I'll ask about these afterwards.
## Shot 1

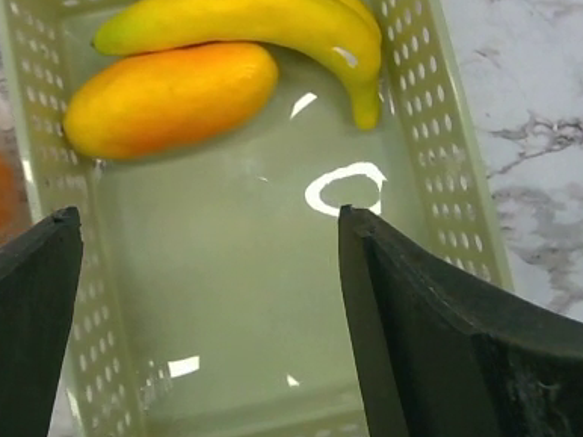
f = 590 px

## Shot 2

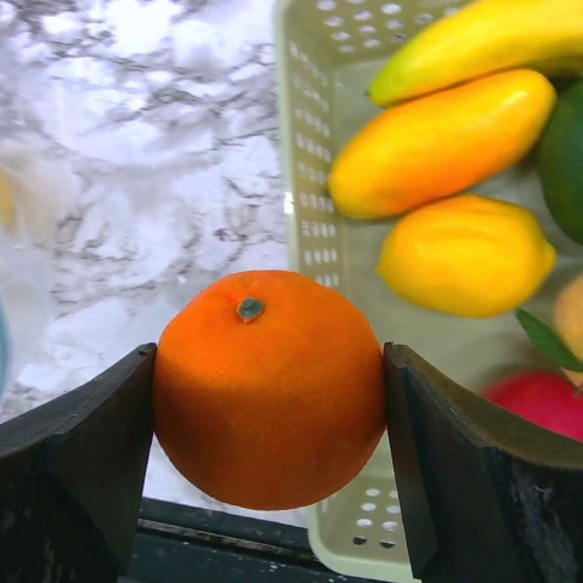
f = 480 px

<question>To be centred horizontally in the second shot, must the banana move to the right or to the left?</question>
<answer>left</answer>
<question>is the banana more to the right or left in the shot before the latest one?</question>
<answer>left</answer>
